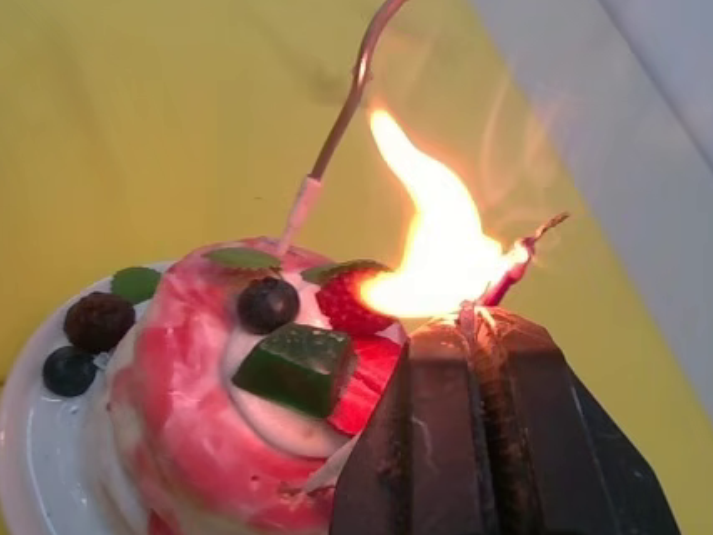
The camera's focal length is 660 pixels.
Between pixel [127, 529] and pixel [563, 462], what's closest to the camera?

Pixel [563, 462].

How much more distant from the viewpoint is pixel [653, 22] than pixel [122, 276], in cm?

~43.7 cm.

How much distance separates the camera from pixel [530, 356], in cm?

~7.8 cm.

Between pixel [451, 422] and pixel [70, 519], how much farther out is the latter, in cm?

~10.9 cm.

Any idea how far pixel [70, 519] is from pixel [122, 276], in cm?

~7.6 cm.

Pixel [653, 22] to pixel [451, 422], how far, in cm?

~71.6 cm.

